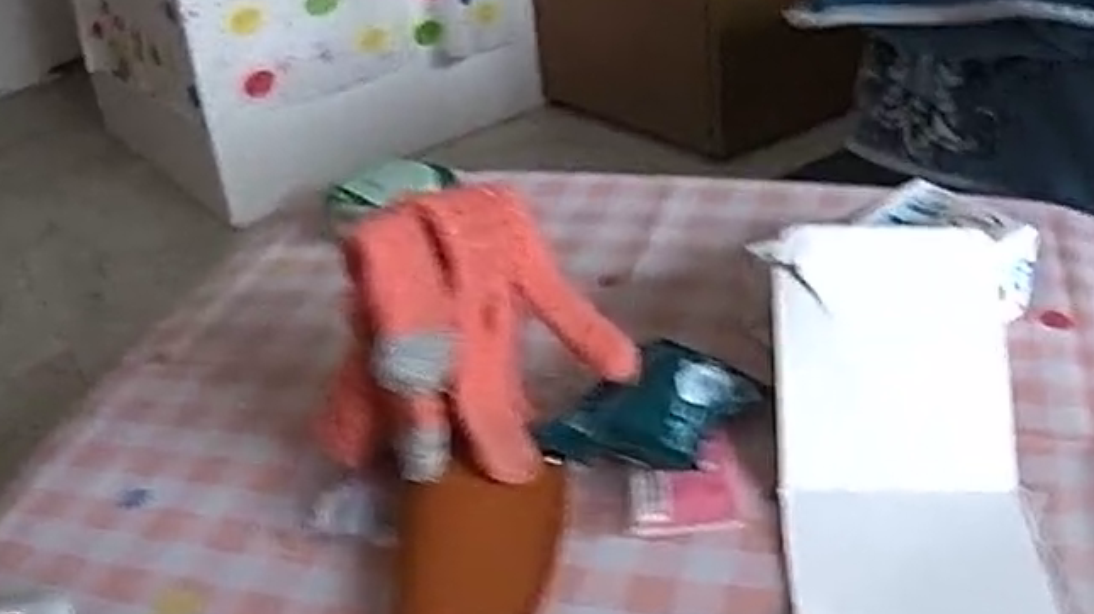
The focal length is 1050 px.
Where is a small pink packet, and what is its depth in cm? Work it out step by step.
Position in the image: (708, 499)
Edge pixels: (630, 524), (745, 473)
Apparent size = sqrt((745 - 630)^2 + (524 - 473)^2) = 126 px
Physical size: about 4.3 cm
Distance from the camera = focal length * physical size / apparent size = 1050 * 4.3 / 126 = 35.8 cm
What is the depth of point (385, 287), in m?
0.288
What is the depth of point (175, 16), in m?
1.324
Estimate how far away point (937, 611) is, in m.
0.293
